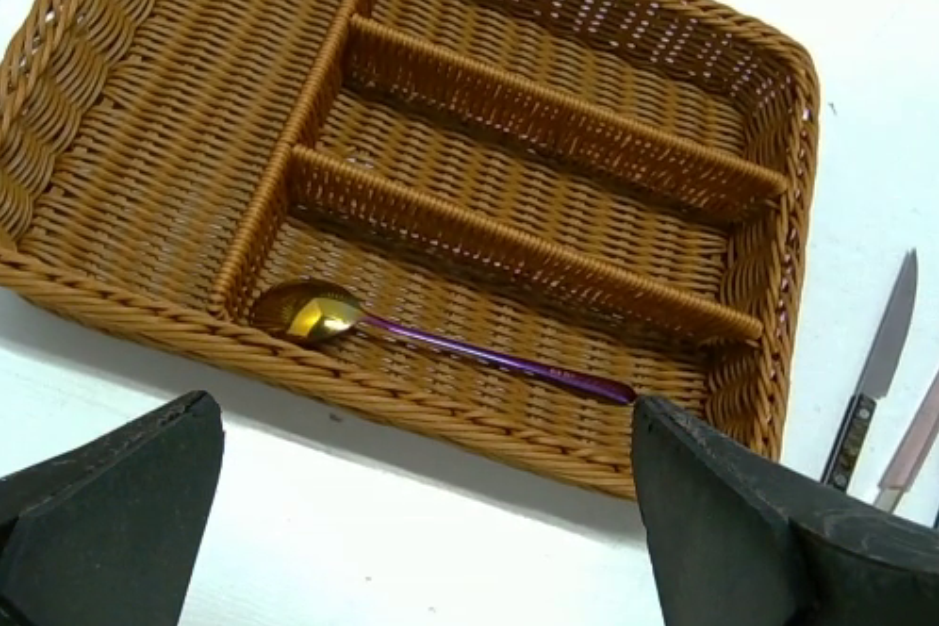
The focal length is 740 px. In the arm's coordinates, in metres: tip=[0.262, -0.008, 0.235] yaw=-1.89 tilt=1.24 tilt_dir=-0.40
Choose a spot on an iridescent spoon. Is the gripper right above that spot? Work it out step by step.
Iridescent spoon: pixel (306, 312)
Going straight down, the gripper lands at: (322, 518)
Gap right in the picture ≈ -0.016 m
Gap up in the picture ≈ 0.096 m
Picture right, in the arm's axes = (cos(yaw), sin(yaw)) = (cos(-1.89), sin(-1.89)) = (-0.314, -0.949)
Picture up, in the arm's axes = (-sin(yaw), cos(yaw)) = (0.949, -0.314)
Move = gap right × picture right + gap up × picture up = -0.016 × (-0.314, -0.949) + 0.096 × (0.949, -0.314) = (0.096, -0.015) m
New position = tip + move = (0.262, -0.008) + (0.096, -0.015) = (0.358, -0.023) m
Length of the move = √(0.096² + (-0.015)²) = 0.097 m
Lined up (within 0.02 m)? 0.097 ≥ 0.02, so no
